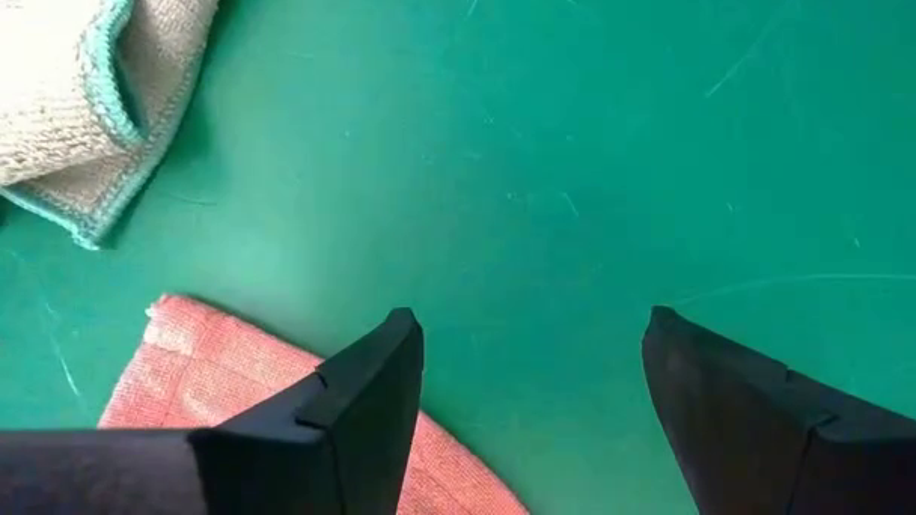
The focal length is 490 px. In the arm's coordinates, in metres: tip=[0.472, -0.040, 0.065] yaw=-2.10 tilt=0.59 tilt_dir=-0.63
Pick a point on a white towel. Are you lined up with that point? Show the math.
White towel: pixel (101, 30)
Going straight down, the gripper lands at: (507, 344)
Gap right in the image ≈ -0.106 m
Gap up in the image ≈ 0.075 m
Image right, in the arm's axes = (cos(yaw), sin(yaw)) = (cos(-2.10), sin(-2.10)) = (-0.505, -0.863)
Image up, in the arm's axes = (-sin(yaw), cos(yaw)) = (0.863, -0.505)
Move = gap right × image right + gap up × image up = -0.106 × (-0.505, -0.863) + 0.075 × (0.863, -0.505) = (0.118, 0.054) m
Goal = tip + move = (0.472, -0.040) + (0.118, 0.054) = (0.590, 0.014) m
Distance to move = √(0.118² + 0.054²) = 0.130 m
Lined up (within 0.02 m)? 0.130 ≥ 0.02, so no
